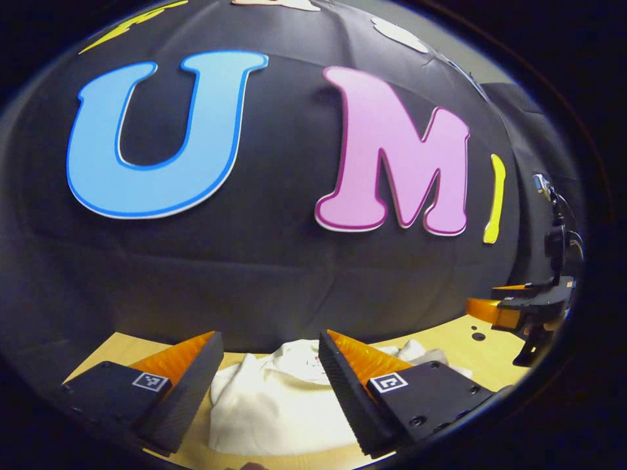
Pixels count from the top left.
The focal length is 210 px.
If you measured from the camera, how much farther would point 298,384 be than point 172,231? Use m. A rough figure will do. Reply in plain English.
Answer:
Roughly 0.05 m.
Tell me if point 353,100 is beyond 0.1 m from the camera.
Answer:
Yes.
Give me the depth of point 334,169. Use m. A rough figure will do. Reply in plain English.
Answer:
It's about 0.27 m away.
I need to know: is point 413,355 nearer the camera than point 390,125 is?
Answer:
No.
